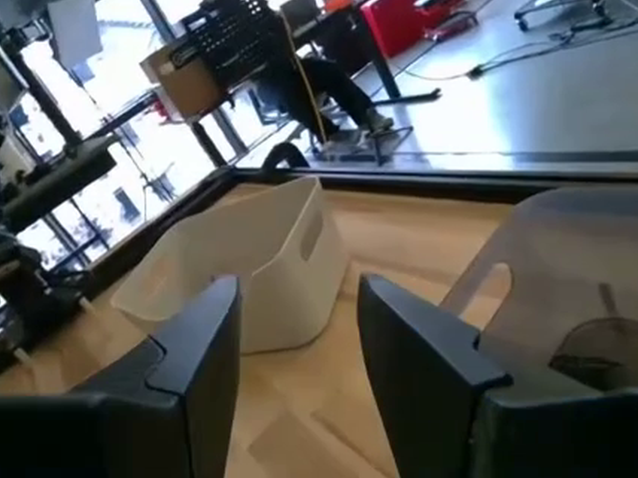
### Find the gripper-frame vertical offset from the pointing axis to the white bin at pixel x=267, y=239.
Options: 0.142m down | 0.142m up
0.142m down

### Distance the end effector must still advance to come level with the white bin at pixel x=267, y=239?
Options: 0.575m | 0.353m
0.353m

